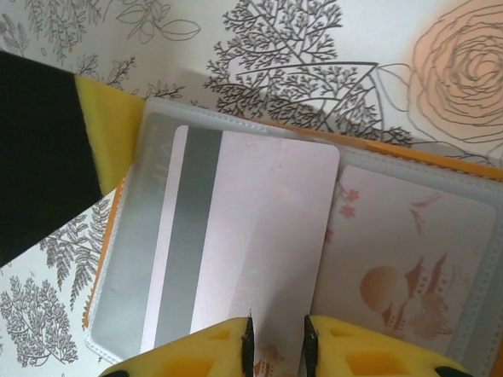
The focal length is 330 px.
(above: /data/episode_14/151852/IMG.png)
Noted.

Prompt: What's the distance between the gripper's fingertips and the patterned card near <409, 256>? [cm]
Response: About 4.1 centimeters.

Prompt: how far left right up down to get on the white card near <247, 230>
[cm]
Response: 0.9 centimeters to the left; 2.3 centimeters up.

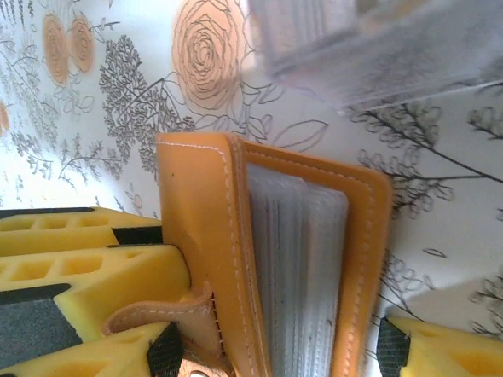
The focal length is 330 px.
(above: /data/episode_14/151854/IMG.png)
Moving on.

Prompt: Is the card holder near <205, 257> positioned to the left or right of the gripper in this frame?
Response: Left.

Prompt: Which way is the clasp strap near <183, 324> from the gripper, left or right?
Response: Left.

